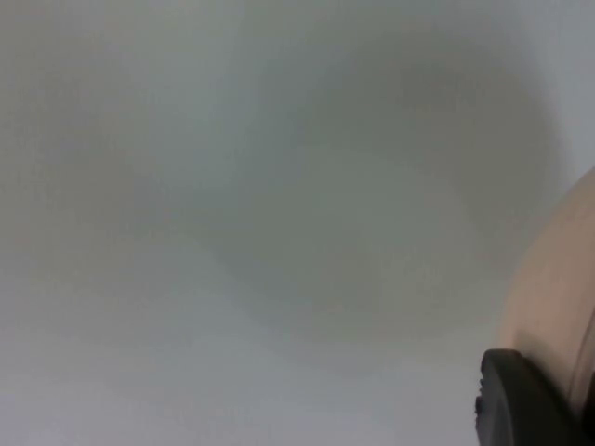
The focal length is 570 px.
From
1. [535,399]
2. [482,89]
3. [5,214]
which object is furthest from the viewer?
[482,89]

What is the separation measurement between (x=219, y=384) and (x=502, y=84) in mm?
166

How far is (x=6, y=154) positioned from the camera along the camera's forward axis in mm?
200

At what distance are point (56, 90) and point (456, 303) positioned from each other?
17.5cm

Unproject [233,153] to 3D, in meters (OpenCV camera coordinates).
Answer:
(-0.025, -0.029, 0.211)

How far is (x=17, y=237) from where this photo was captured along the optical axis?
204mm

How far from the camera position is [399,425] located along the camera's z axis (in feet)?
0.80

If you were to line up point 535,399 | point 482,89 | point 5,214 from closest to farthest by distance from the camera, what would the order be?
point 535,399 → point 5,214 → point 482,89

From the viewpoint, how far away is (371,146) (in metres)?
0.23

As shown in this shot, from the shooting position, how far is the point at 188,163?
0.689 feet

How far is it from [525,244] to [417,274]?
0.05 metres

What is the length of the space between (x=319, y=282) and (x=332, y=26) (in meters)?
0.10

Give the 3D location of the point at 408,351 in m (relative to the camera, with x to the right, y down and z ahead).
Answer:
(0.045, 0.050, 0.240)

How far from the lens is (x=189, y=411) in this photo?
0.735 feet

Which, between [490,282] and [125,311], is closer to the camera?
[125,311]

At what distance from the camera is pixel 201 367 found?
0.22 m

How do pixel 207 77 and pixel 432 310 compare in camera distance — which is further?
pixel 432 310

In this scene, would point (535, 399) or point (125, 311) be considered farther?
point (125, 311)

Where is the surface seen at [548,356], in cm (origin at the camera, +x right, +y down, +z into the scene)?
(4.7, 2.4, 11.0)

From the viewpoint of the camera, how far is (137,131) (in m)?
0.21

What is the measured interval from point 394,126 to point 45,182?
132 mm

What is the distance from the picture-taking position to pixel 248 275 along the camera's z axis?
22.1 centimetres

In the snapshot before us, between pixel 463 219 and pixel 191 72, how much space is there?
0.404 feet
